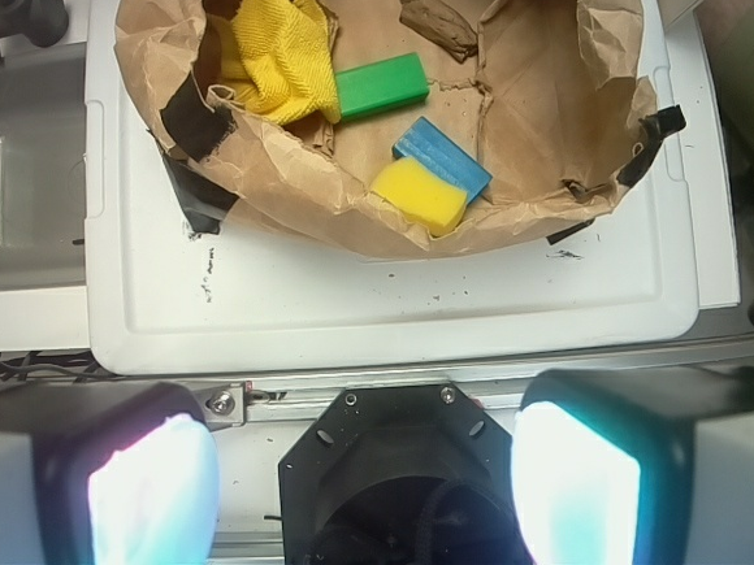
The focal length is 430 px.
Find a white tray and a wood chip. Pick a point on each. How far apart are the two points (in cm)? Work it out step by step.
White tray: pixel (381, 299), depth ≈ 28.4 cm
Wood chip: pixel (436, 18), depth ≈ 28.0 cm
Gap in the image plane ≈ 19.1 cm
Depth gap = 28.4 − 28.0 = 0.4 cm
Total distance = √(gap in the image plane² + depth gap²) = √(19.1² + 0.4²) = 19.1 cm
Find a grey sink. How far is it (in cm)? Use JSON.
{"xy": [18, 188], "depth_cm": 37.9}
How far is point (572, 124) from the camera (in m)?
0.27
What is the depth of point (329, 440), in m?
0.26
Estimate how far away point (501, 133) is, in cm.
28.6
